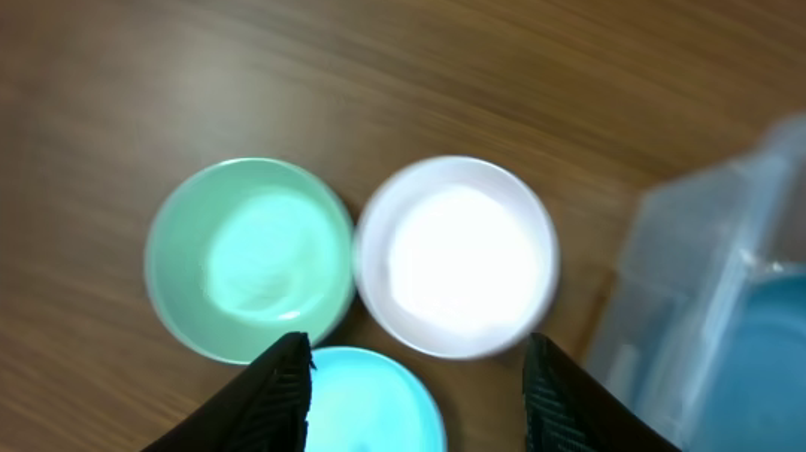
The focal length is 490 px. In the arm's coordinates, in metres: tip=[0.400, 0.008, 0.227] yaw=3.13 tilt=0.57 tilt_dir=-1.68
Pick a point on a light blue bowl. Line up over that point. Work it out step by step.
Light blue bowl: at (802, 397)
Spot straight below the gripper: (395, 272)
Offset right in the image ≈ 0.269 m
Offset up in the image ≈ -0.078 m
Image right, in the arm's axes = (cos(yaw), sin(yaw)) = (cos(3.13), sin(3.13)) = (-1.000, 0.012)
Image up, in the arm's axes = (-sin(yaw), cos(yaw)) = (-0.012, -1.000)
Move = offset right × image right + offset up × image up = 0.269 × (-1.000, 0.012) + (-0.078) × (-0.012, -1.000) = (-0.268, 0.081) m
New position = tip + move = (0.400, 0.008) + (-0.268, 0.081) = (0.132, 0.089) m
Length of the move = √((-0.268)² + 0.081²) = 0.280 m
Lined up before the move (within 0.02 m)? 0.280 ≥ 0.02, so no
